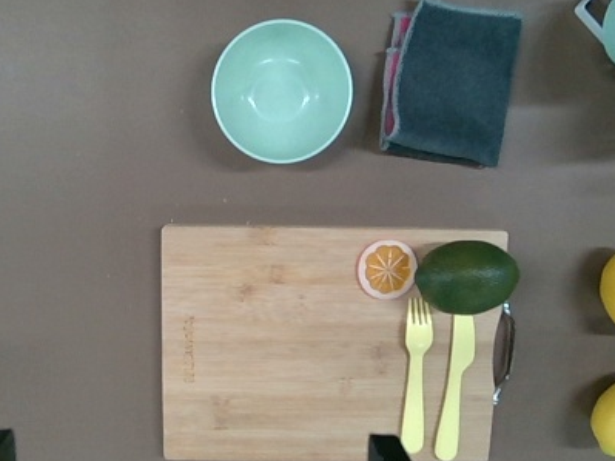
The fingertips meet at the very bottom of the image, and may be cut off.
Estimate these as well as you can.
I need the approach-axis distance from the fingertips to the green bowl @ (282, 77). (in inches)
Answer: 15.6 inches.
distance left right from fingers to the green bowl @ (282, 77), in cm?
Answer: 5.6 centimetres right.
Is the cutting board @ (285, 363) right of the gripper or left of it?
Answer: Right.
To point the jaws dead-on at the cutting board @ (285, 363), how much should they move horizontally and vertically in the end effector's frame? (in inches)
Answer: 2.5 inches right and 4.6 inches down.
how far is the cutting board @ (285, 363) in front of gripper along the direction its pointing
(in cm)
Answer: 40.7 centimetres.
